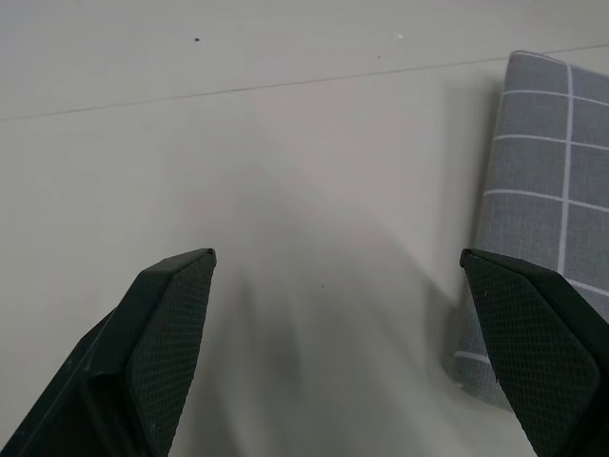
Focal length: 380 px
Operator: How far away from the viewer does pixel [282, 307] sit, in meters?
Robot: ~0.146 meters.
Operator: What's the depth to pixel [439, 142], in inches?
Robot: ~8.5 inches.
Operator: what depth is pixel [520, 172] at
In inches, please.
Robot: ~6.7 inches.
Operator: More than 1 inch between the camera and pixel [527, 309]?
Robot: Yes.
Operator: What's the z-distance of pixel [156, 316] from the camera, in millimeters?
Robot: ~67 millimeters.
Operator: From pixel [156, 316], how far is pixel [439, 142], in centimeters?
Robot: ~19.3 centimeters.
